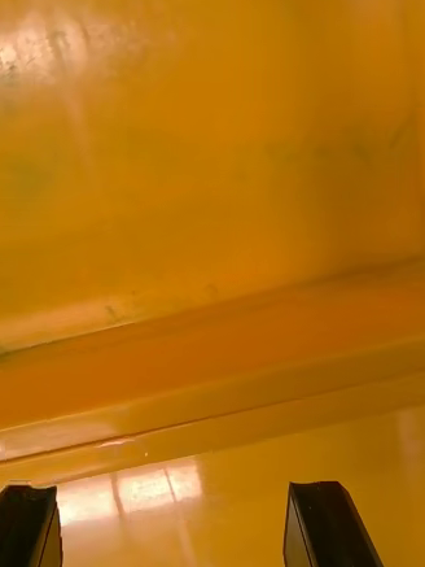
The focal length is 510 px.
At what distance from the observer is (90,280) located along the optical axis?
0.25 m

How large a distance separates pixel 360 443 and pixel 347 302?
0.10m

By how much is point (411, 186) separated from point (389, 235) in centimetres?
2.5

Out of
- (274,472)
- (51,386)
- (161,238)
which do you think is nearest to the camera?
(51,386)

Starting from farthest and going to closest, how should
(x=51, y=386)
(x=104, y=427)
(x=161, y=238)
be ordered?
(x=161, y=238)
(x=51, y=386)
(x=104, y=427)

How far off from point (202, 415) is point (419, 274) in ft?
0.41

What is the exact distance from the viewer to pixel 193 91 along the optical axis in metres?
0.22

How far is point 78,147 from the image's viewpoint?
22.7cm

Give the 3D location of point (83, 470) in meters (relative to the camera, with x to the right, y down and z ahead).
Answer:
(-0.053, 0.076, 0.207)

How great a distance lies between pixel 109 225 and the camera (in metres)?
0.24

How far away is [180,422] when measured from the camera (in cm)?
20.4

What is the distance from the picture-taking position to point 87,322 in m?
0.26

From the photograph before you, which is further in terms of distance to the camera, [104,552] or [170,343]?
[104,552]

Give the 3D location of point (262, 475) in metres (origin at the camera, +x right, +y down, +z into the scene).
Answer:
(0.028, 0.108, 0.294)

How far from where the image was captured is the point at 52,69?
215 millimetres

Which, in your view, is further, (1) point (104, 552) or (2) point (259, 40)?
(1) point (104, 552)

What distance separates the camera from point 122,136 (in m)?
0.23

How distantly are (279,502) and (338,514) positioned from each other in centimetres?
22.4

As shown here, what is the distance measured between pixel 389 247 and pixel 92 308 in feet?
0.49

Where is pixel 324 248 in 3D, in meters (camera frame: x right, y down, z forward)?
(0.055, -0.017, 0.253)

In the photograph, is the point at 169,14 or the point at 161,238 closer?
the point at 169,14

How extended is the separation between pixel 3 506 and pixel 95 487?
211 mm

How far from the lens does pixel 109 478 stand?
0.940 ft
